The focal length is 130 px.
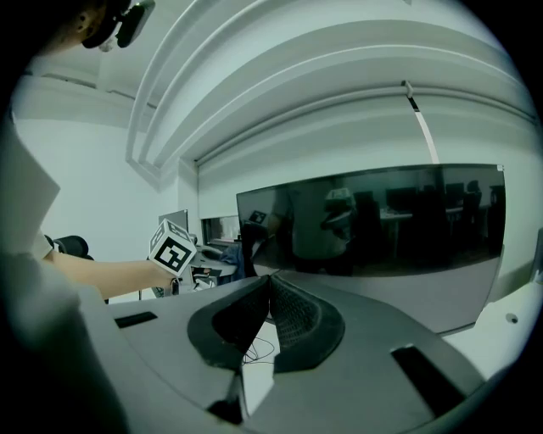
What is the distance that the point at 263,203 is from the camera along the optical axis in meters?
0.279

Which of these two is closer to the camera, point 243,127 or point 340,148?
point 340,148

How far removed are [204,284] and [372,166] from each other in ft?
3.698

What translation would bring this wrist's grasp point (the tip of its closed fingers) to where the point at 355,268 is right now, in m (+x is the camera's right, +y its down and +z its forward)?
(0.156, 0.040, 0.084)

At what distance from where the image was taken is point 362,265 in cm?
18.4

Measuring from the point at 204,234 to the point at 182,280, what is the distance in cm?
119.1

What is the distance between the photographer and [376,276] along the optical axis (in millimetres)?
172

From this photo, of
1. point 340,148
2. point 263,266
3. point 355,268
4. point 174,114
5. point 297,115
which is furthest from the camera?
point 174,114

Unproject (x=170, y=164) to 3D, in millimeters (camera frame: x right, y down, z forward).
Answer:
(-1188, -615, 1247)

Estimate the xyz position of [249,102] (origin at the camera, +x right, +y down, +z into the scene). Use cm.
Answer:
(-12.5, -65.5, 60.0)

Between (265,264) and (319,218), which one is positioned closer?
(319,218)

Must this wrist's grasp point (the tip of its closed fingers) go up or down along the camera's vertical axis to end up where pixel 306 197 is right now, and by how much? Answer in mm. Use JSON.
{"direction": "up", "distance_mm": 87}

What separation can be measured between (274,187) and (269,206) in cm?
4.1

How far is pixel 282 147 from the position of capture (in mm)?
734

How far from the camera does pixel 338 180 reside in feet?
0.649

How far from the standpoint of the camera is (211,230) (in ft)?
4.263

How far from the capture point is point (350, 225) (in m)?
0.193

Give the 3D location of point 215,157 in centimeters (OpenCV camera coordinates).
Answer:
(-52.3, -55.1, 109.8)

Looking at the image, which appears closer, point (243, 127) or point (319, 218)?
point (319, 218)

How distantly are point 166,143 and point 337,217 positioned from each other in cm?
173.7

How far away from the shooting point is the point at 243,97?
1.991ft

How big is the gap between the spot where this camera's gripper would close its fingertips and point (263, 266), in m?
0.200

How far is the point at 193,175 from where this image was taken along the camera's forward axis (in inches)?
47.98

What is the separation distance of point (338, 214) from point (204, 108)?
3.879 ft

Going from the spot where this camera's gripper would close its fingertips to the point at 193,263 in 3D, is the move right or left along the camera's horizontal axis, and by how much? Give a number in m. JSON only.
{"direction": "left", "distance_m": 0.145}

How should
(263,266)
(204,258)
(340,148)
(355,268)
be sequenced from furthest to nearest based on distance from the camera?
1. (340,148)
2. (263,266)
3. (204,258)
4. (355,268)

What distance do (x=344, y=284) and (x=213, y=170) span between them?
4.118ft
